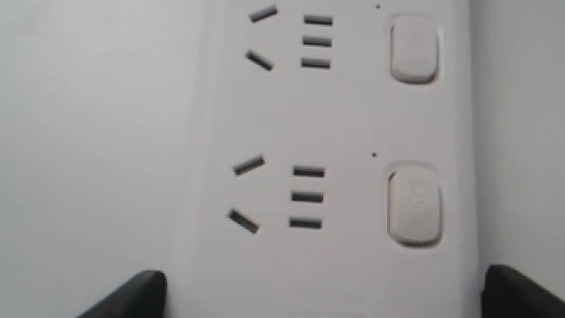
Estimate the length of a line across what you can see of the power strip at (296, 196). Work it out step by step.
Physical span ≈ 6.6 cm
Edge pixels: (186, 196), (473, 196)
Span in pixels = 473 − 186 = 287 px
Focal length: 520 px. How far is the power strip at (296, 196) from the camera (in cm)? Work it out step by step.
Depth = focal length × physical span / span in pixels = 520 × 6.6 / 287 = 12.0 cm
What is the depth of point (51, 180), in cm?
14.7
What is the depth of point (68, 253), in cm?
14.2
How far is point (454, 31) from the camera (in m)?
0.135
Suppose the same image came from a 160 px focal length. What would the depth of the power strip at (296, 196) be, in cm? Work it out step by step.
Depth = focal length × physical span / span in pixels = 160 × 6.6 / 287 = 3.7 cm
